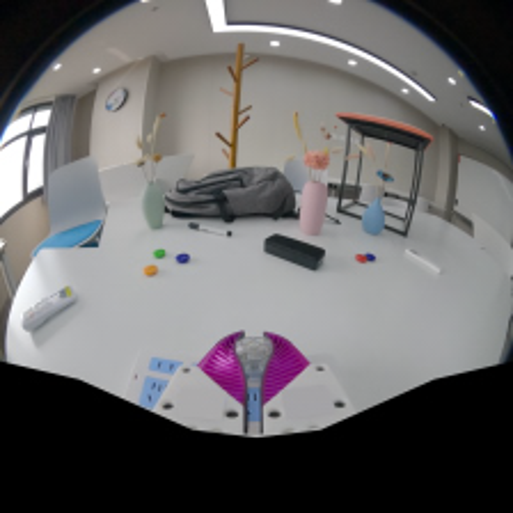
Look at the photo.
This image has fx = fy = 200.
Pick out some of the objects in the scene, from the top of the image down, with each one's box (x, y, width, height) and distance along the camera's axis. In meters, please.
1. black metal rack: [337, 112, 96, 124], 0.556 m
2. blue and white chair: [284, 158, 25, 34], 1.595 m
3. gray backpack: [165, 167, 130, 55], 0.616 m
4. pink vase: [300, 181, 27, 55], 0.524 m
5. green vase: [142, 183, 23, 46], 0.518 m
6. blue vase: [362, 197, 23, 39], 0.600 m
7. black case: [263, 234, 62, 36], 0.404 m
8. small round magnet: [144, 266, 14, 11], 0.350 m

